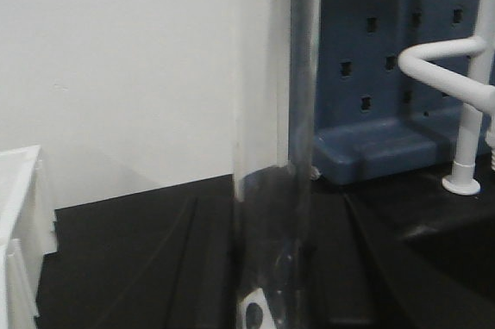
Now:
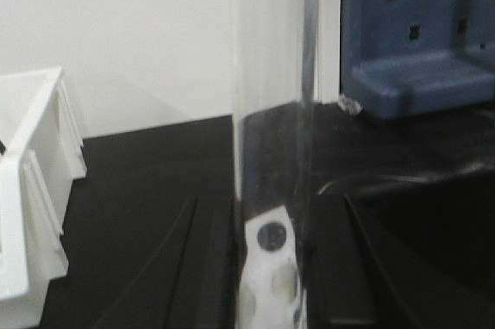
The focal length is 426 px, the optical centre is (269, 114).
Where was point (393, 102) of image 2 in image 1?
[348, 168]
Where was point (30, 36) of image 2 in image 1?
[7, 114]
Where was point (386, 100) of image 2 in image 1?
[342, 167]
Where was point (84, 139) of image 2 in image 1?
[56, 211]
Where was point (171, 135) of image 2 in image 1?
[141, 204]
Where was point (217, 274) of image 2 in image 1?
on the gripper
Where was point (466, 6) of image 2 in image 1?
[410, 79]
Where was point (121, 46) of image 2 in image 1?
[94, 121]
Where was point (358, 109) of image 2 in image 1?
[317, 175]
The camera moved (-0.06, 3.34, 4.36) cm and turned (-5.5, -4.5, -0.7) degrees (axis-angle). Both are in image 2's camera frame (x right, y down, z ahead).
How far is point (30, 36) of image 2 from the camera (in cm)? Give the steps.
Match in image 1: (7, 114)
Lens distortion: small
Without the rotation = (7, 114) rotated by (5.5, 4.5, 0.7) degrees = (50, 71)
Shift in y = 71 - 36 = 35 px
Pixels from centre = 71 - 114 = -43 px
Depth = (focal length × move down - pixels from centre × move ahead) / shift = (426 × 3.34 - (-43) × 4.36) / 35 = (1422.84 - (-187.48)) / 35 = 1610.32 / 35 = 46.0 cm
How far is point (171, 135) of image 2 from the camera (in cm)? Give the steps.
Match in image 1: (141, 204)
Lens distortion: small
Without the rotation = (141, 204) rotated by (5.5, 4.5, 0.7) degrees = (178, 159)
Shift in y = 159 - 135 = 24 px
Pixels from centre = 159 - 114 = 45 px
Depth = (focal length × move down - pixels from centre × move ahead) / shift = (426 × 3.34 - 45 × 4.36) / 24 = (1422.84 - 196.2) / 24 = 1226.64 / 24 = 51.1 cm
